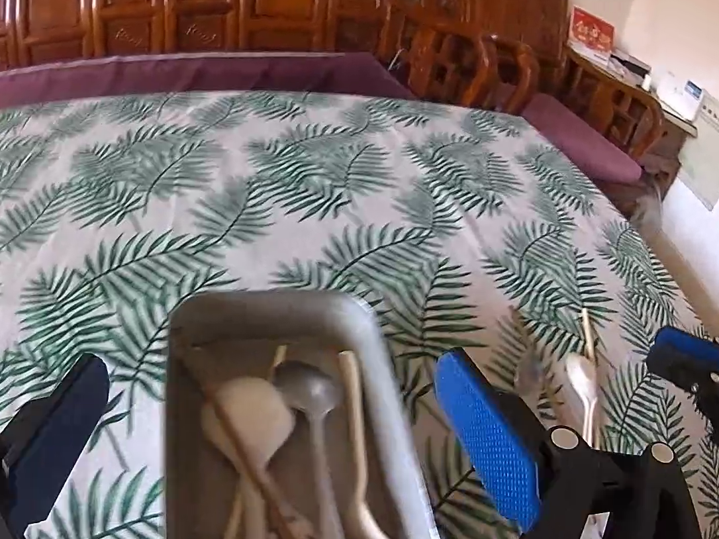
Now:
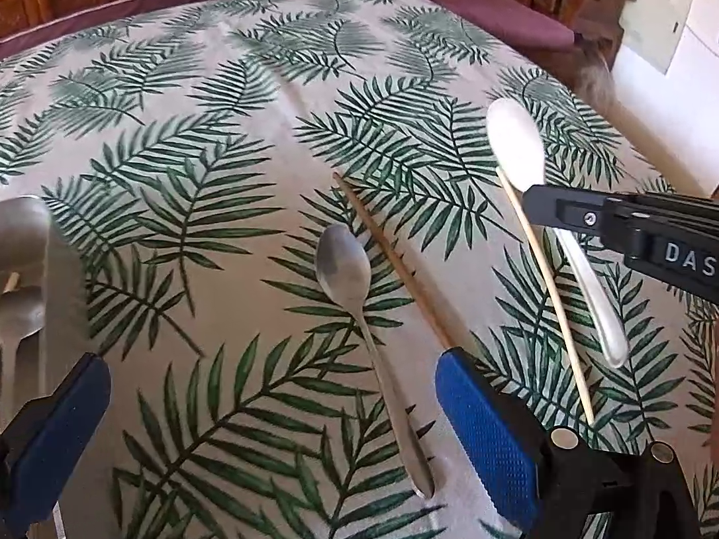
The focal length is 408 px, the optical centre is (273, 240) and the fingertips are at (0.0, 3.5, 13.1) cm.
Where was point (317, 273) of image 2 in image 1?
[515, 383]
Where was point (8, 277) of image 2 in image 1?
[276, 348]
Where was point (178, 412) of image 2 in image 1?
[437, 472]
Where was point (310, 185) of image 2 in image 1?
[498, 312]
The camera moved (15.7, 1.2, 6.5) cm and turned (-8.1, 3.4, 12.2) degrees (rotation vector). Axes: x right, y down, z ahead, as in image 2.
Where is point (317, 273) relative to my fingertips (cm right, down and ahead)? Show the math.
Match in image 1: (515, 383)
Lens distortion: too large to triangulate
Estimated depth ≈ 21.5 cm
Right of the camera = (x − centre x) × depth / focal length = (317 − 273) × 21.5 / 408 = 2.3 cm
Down from the camera = (y − centre y) × depth / focal length = (273 − 240) × 21.5 / 408 = 1.7 cm
From the fingertips = (right, down, depth) − fingertips = (2.3, 1.7, 21.5) − (0.0, 3.5, 13.1) = (2.3, -1.8, 8.4) cm
Is that point where the fingertips would close? no
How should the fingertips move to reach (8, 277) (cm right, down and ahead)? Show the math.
Match in image 1: (276, 348)
Lens distortion: too large to triangulate
Estimated depth ≈ 20.7 cm
Right of the camera ≈ -15.9 cm
Down from the camera ≈ 2.2 cm
From the fingertips = (right, down, depth) − fingertips = (-15.9, 2.2, 20.7) − (0.0, 3.5, 13.1) = (-15.9, -1.3, 7.6) cm
Is that point where the fingertips would close? no
